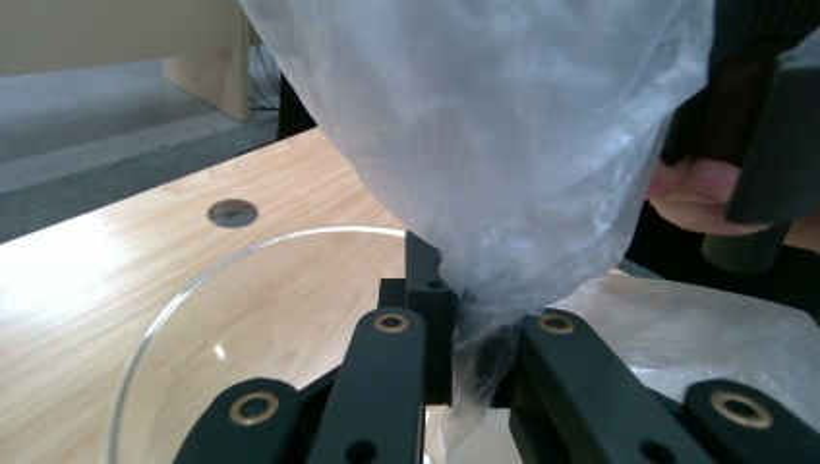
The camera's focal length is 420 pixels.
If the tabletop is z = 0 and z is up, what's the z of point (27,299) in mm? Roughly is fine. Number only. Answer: 0
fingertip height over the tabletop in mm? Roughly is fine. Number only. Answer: 216
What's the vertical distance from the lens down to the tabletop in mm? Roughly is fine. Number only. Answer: 288
